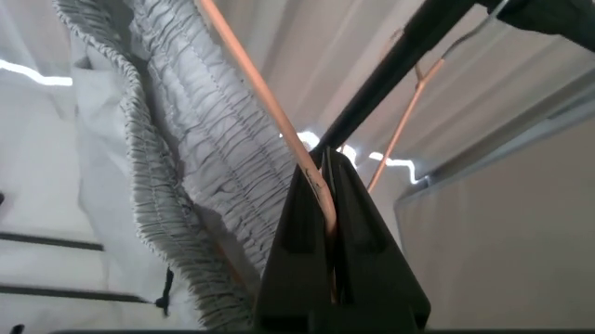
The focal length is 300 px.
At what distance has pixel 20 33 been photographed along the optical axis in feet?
3.27

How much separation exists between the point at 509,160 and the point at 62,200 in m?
1.53

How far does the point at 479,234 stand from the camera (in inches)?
42.39

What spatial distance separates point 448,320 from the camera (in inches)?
43.67

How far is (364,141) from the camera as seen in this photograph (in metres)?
1.38

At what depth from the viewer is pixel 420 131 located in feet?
4.34

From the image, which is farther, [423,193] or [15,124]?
[423,193]

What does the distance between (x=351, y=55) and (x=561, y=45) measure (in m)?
0.62

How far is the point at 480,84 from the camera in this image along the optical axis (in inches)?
41.49

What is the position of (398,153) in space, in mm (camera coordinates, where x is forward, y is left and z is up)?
(1497, -516, 64)

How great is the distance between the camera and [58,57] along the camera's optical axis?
106.6cm

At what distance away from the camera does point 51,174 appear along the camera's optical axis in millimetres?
1016

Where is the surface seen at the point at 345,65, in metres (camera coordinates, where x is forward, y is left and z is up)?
(1.050, -0.177, 0.354)

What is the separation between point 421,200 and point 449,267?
305 millimetres

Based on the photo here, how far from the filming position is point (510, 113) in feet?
3.74

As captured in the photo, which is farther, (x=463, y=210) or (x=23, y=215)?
(x=463, y=210)

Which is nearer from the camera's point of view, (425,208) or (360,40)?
(360,40)

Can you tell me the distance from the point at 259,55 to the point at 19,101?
0.91m

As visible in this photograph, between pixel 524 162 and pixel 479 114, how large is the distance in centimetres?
27.5

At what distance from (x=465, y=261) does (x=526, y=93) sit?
645mm

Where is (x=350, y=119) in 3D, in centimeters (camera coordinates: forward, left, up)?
(26.8, -5.0, 4.2)
